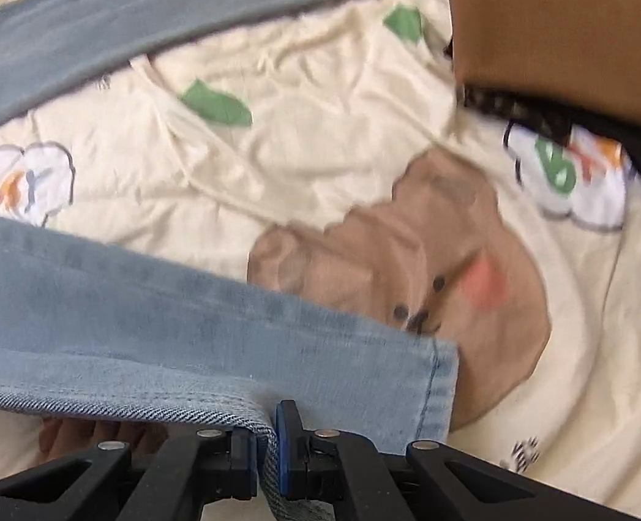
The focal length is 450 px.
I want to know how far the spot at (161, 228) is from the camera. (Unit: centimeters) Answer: 30.6 cm
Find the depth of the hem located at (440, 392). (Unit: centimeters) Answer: 26.3 cm
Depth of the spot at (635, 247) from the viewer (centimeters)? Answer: 29.1 cm
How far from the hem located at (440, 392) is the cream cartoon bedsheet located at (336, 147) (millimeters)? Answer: 184 mm
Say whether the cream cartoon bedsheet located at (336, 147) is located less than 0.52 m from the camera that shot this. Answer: Yep
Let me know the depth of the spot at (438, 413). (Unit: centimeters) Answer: 25.8 cm
